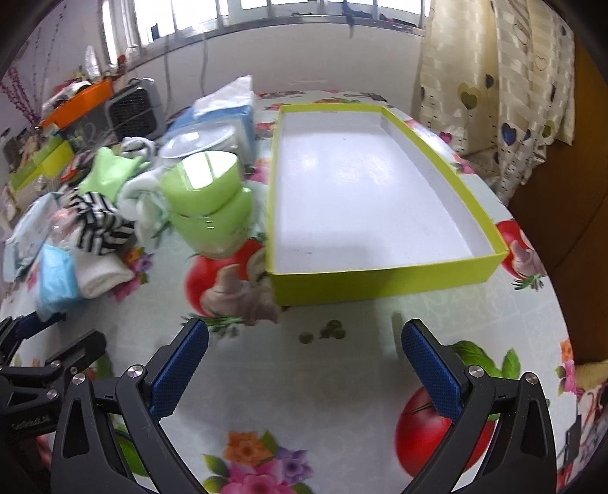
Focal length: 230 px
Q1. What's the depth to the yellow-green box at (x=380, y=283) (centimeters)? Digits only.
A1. 11.7

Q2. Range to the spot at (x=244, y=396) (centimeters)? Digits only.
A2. 10.4

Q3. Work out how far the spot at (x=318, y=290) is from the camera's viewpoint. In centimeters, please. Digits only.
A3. 11.9

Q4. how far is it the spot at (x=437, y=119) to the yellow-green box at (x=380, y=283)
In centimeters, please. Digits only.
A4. 63.4

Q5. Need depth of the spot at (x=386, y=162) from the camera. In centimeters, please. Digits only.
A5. 22.6

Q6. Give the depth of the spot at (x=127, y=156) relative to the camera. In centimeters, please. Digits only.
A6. 23.4

